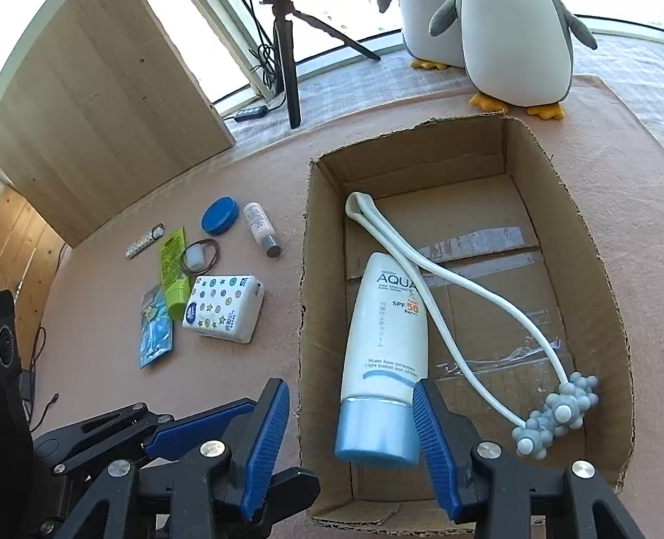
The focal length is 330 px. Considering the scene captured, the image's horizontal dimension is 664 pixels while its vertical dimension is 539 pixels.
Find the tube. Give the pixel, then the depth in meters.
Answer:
(384, 353), 0.173 meters

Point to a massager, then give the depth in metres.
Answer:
(465,300), 0.215 metres

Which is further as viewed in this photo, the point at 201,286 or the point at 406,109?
the point at 406,109

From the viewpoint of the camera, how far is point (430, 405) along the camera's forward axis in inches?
3.71

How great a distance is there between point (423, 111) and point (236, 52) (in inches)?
12.63

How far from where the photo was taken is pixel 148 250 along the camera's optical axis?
0.433m

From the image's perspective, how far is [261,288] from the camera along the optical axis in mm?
285

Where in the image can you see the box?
(597, 274)

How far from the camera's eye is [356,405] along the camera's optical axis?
158 millimetres

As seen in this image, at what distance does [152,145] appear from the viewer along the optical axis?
0.465 m

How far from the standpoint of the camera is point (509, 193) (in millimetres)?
238

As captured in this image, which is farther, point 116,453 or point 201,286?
point 201,286

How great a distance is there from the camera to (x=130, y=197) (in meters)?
0.544

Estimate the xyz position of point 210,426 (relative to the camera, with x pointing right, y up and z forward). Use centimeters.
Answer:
(-5.8, -7.1, 13.2)

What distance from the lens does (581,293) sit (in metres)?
0.152

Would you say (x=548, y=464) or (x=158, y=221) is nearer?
(x=548, y=464)

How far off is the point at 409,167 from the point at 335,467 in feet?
0.761

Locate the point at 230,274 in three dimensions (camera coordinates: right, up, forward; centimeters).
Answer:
(-10.5, -0.4, 32.9)

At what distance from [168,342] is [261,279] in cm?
12.4

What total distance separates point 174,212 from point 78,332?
278 millimetres
